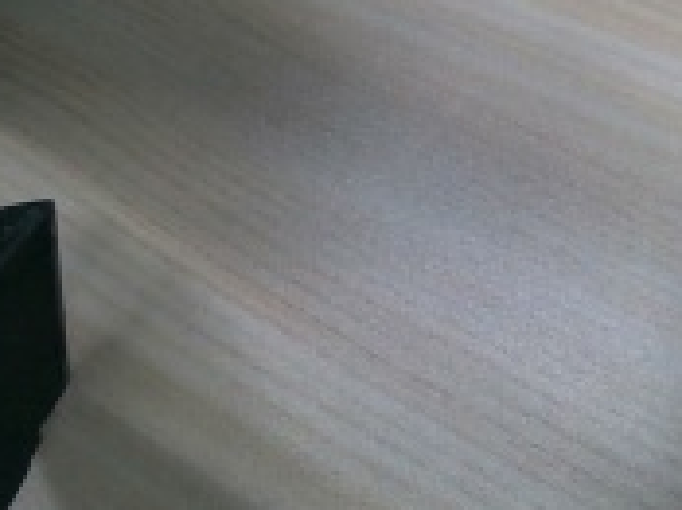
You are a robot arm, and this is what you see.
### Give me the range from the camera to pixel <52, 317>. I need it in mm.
85 mm or so.

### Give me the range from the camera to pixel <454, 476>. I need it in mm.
100 mm or so.

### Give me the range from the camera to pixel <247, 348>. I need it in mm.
106 mm or so.

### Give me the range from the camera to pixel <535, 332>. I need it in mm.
106 mm or so.

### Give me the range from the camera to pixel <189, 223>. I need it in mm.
112 mm or so.

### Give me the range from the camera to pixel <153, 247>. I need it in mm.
111 mm or so.

